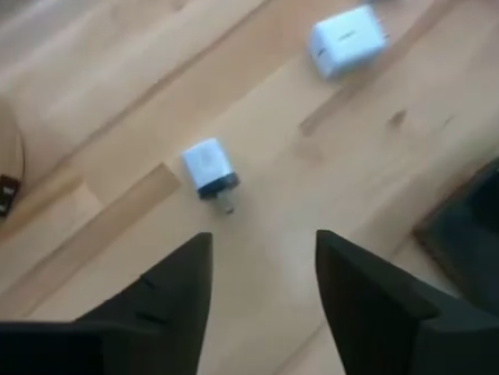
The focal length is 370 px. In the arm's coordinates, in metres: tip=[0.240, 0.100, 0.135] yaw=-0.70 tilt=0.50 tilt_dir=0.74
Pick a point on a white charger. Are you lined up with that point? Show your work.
White charger: pixel (215, 178)
Where the gripper would land: (232, 240)
Offset right in the picture ≈ -0.014 m
Offset up in the picture ≈ 0.039 m
Picture right, in the arm's axes = (cos(yaw), sin(yaw)) = (cos(-0.70), sin(-0.70)) = (0.765, -0.644)
Picture up, in the arm's axes = (-sin(yaw), cos(yaw)) = (0.644, 0.765)
Move = offset right · picture right + offset up · picture up = -0.014 · (0.765, -0.644) + 0.039 · (0.644, 0.765) = (0.014, 0.039) m
New position = tip + move = (0.240, 0.100) + (0.014, 0.039) = (0.254, 0.139) m
Distance to move = √(0.014² + 0.039²) = 0.041 m
Lined up (within 0.02 m)? 0.041 ≥ 0.02, so no
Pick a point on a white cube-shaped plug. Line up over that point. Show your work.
White cube-shaped plug: pixel (347, 42)
Where the gripper would land: (232, 240)
Offset right in the picture ≈ 0.081 m
Offset up in the picture ≈ 0.139 m
Picture right, in the arm's axes = (cos(yaw), sin(yaw)) = (cos(-0.70), sin(-0.70)) = (0.765, -0.644)
Picture up, in the arm's axes = (-sin(yaw), cos(yaw)) = (0.644, 0.765)
Move = offset right · picture right + offset up · picture up = 0.081 · (0.765, -0.644) + 0.139 · (0.644, 0.765) = (0.151, 0.054) m
New position = tip + move = (0.240, 0.100) + (0.151, 0.054) = (0.391, 0.154) m
Distance to move = √(0.151² + 0.054²) = 0.160 m
Already lined up (within 0.02 m)? 0.160 ≥ 0.02, so no
